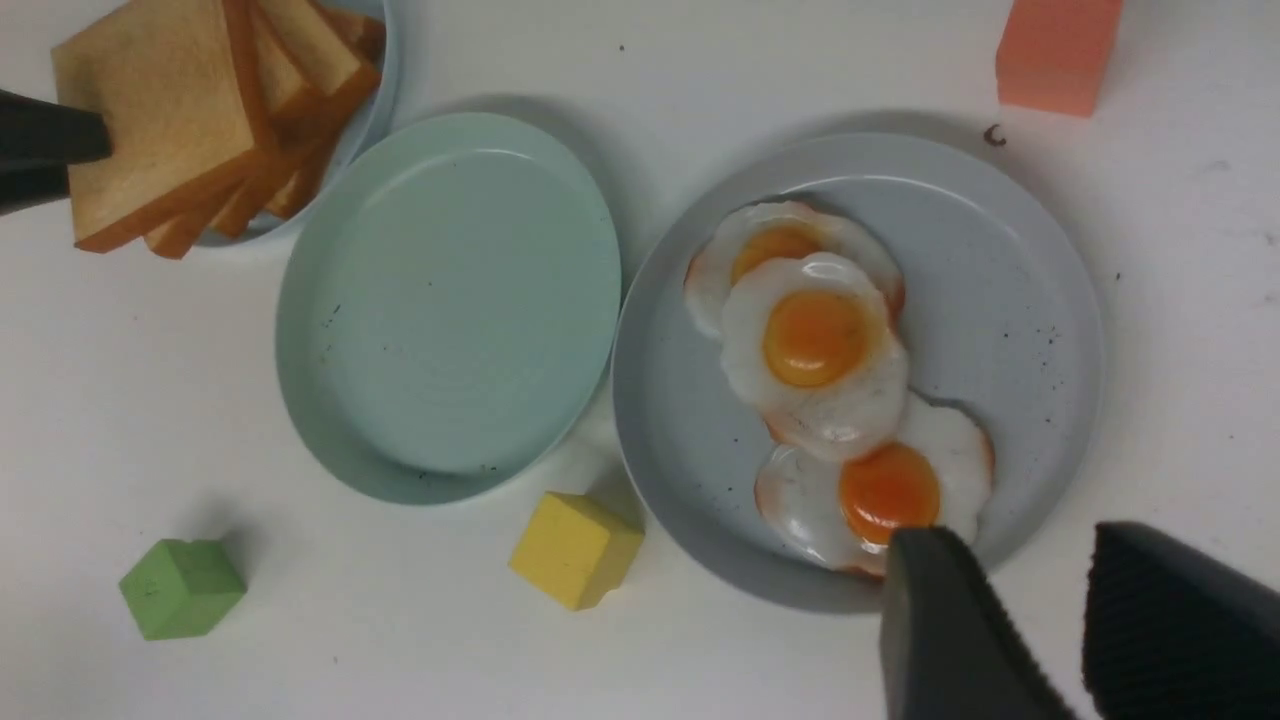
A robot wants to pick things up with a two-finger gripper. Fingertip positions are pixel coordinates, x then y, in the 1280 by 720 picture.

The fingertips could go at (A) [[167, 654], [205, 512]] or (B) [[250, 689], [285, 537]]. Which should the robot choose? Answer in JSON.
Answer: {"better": "A", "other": "misses"}

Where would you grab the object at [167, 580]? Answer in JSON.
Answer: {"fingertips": [[153, 653], [250, 526]]}

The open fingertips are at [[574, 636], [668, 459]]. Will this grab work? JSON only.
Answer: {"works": false, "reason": "blocked"}

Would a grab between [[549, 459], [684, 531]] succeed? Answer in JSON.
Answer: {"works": false, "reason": "blocked"}

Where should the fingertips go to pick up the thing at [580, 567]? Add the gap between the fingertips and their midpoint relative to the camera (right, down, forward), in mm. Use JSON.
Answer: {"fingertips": [[542, 635], [636, 462]], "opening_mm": 83, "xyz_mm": [-29, 73, 383]}

